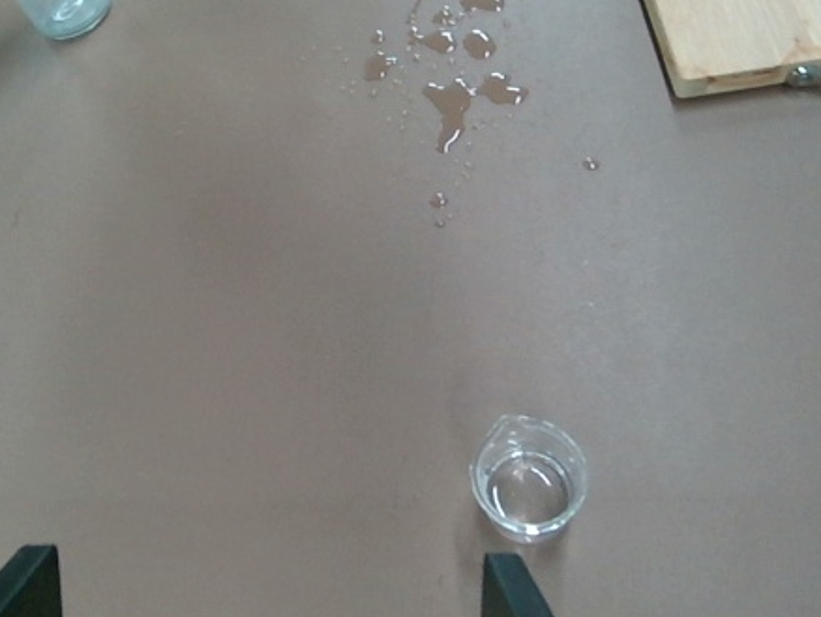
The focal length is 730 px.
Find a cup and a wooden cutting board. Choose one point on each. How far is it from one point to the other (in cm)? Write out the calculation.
Cup: pixel (527, 469), depth ~ 36.3 cm
Wooden cutting board: pixel (746, 4), depth ~ 43.8 cm
Difference in the image plane ~ 30.8 cm
Depth difference = 43.8 - 36.3 = 7.5 cm
Total distance = sqrt(difference in the image plane**2 + depth difference**2) = sqrt(30.8**2 + 7.5**2) = 31.7 cm
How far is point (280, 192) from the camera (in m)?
0.484
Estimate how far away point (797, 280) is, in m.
0.373
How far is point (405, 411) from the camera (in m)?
0.393
